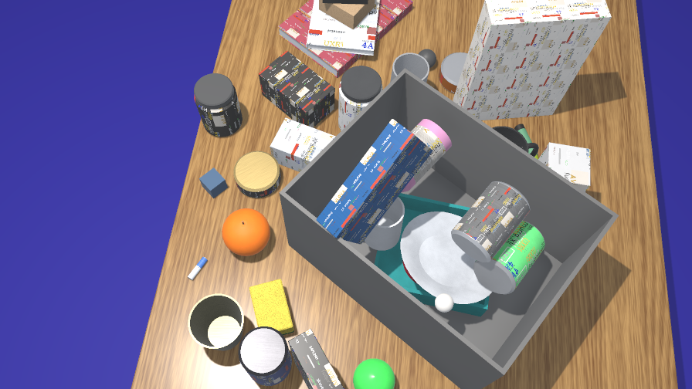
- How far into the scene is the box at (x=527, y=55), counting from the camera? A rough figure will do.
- Around 1.04 m
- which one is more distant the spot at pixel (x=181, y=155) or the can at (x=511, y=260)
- The spot at pixel (x=181, y=155)
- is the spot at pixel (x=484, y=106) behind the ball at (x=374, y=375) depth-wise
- Yes
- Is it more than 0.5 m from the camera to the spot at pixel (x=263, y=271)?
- Yes
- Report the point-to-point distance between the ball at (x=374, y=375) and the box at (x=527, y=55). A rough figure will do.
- Around 0.59 m
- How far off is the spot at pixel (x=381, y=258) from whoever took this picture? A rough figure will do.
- Around 1.08 m
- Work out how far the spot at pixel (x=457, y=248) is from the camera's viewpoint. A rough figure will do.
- Around 1.04 m
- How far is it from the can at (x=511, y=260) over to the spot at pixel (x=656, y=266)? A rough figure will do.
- Around 0.34 m
